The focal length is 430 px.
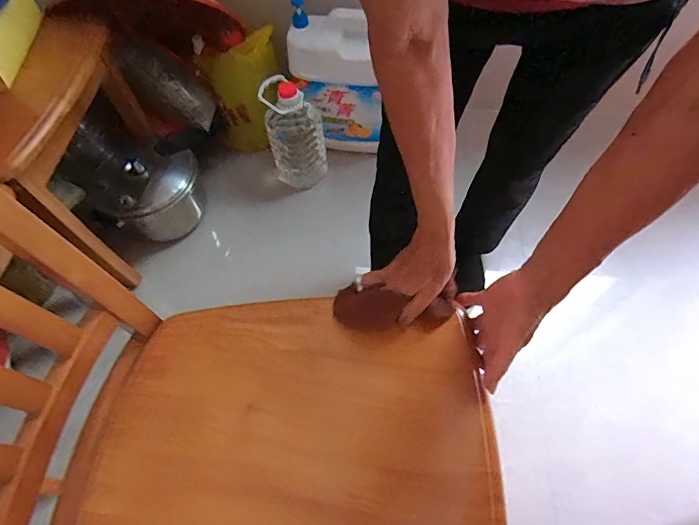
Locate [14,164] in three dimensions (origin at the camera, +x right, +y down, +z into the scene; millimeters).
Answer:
(-507, -148, 650)

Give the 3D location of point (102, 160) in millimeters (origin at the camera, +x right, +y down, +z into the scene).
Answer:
(-575, -237, 1000)

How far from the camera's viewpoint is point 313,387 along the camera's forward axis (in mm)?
479

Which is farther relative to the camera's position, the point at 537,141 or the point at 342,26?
the point at 342,26

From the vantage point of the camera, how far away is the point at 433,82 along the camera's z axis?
39.1 centimetres

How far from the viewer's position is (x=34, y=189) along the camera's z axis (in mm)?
690

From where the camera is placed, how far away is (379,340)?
1.620 ft

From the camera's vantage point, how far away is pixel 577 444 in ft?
2.69

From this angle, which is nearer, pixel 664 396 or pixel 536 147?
pixel 536 147

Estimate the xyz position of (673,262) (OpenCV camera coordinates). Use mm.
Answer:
(646, 1, 856)

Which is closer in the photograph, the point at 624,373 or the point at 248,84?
the point at 624,373

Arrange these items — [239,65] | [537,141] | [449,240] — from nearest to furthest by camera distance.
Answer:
[449,240], [537,141], [239,65]

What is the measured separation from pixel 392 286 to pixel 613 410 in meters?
0.63

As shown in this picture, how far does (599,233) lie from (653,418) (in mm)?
633

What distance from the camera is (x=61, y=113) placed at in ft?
2.36

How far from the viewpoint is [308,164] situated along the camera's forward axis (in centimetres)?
105.8

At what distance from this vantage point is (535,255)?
1.359ft

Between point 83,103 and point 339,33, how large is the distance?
0.55 metres

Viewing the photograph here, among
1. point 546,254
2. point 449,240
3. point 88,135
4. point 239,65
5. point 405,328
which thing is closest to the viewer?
point 546,254

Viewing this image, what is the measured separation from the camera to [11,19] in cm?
74.9

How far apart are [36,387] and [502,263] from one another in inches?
35.37

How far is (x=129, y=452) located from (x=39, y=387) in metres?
0.11

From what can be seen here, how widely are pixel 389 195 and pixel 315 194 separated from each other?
2.096ft
